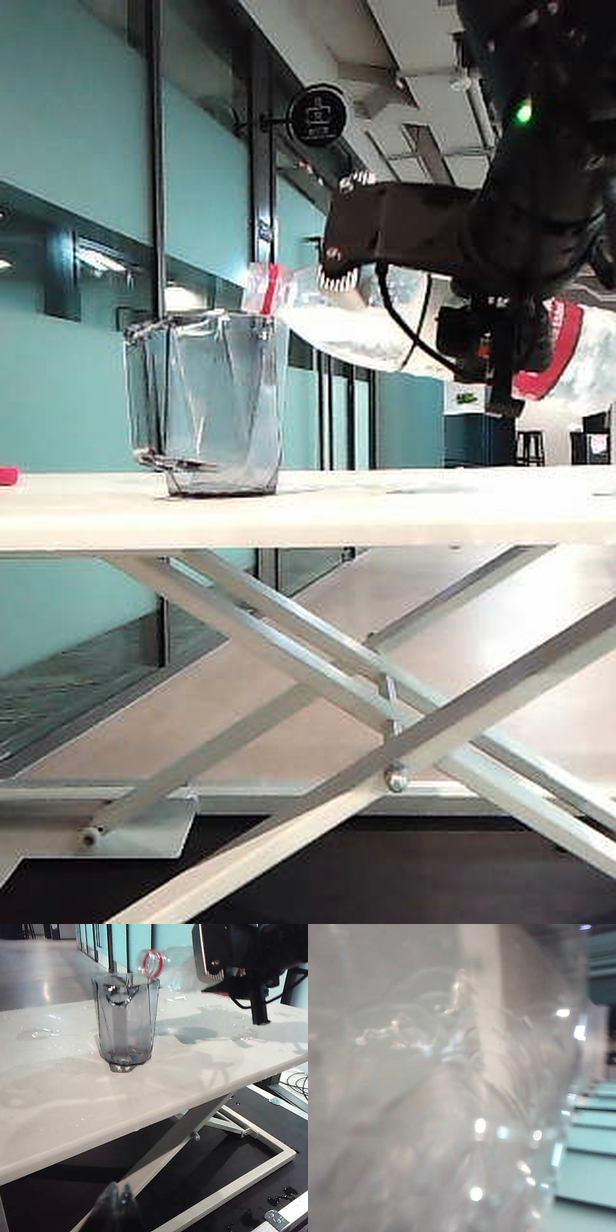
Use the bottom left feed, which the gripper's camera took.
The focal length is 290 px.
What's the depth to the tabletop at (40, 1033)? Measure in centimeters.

Somewhere near 47.3 cm.

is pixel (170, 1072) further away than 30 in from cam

No

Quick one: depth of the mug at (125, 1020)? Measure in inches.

Depth: 13.1 in.

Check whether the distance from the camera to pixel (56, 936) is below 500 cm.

No

